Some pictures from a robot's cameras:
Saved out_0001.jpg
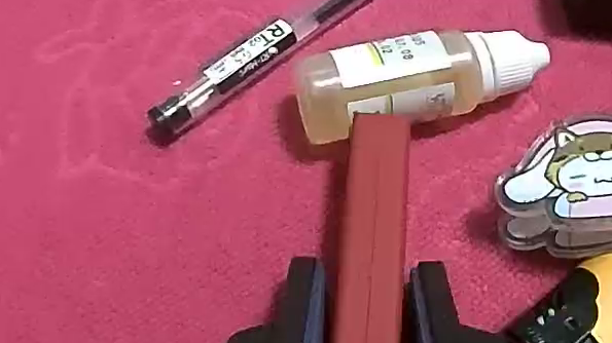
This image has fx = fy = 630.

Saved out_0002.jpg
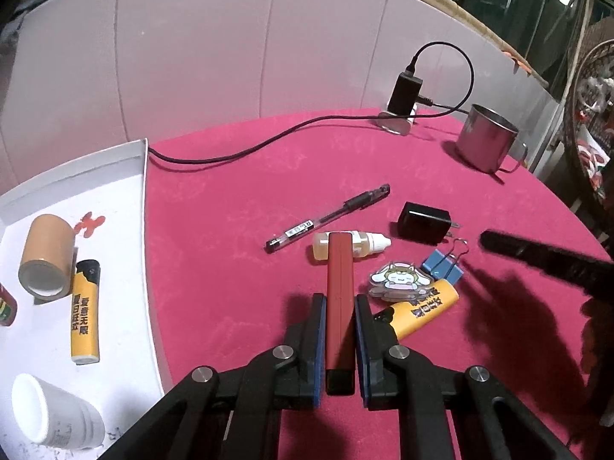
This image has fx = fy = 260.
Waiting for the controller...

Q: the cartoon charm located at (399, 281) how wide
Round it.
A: 3 cm
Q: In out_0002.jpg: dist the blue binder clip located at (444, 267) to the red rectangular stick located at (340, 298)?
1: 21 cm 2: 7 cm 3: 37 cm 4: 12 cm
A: 4
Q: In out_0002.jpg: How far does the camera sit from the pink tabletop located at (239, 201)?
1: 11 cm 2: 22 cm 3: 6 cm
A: 2
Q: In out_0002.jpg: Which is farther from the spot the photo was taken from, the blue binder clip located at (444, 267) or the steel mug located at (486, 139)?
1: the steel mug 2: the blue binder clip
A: 1
